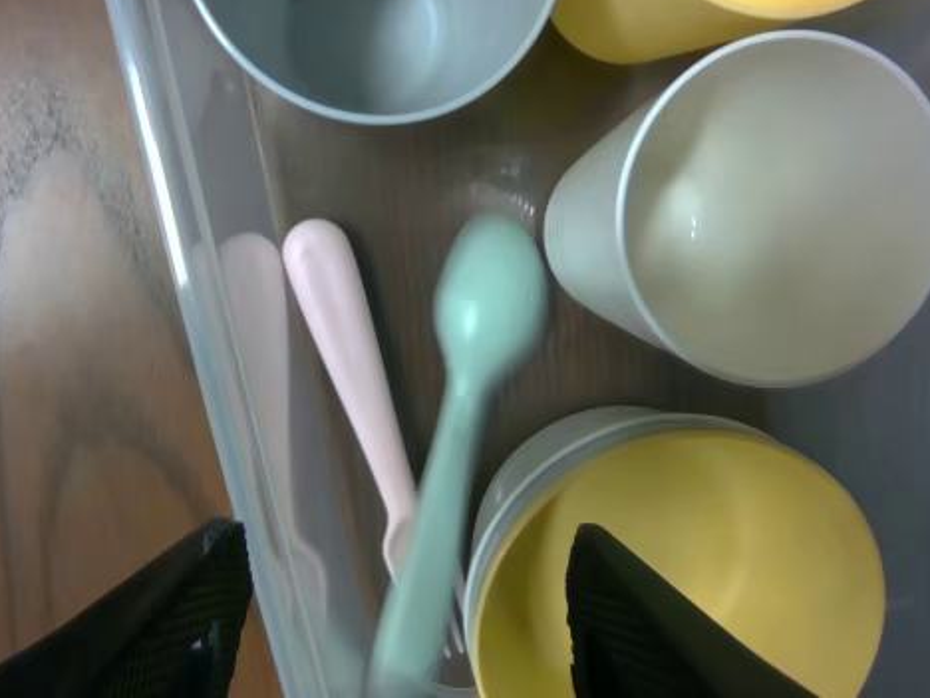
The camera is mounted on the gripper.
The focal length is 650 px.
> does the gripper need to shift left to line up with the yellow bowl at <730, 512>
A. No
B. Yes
A
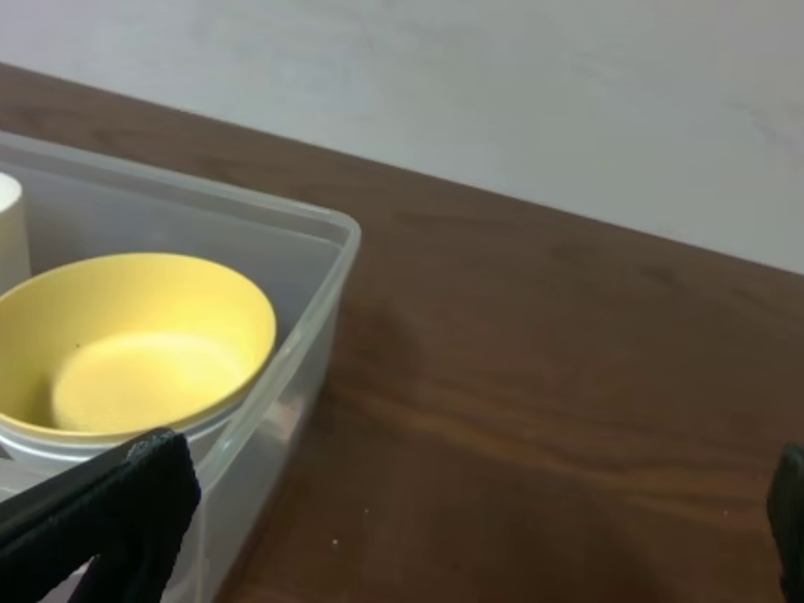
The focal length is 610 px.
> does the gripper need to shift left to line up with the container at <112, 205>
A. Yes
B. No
A
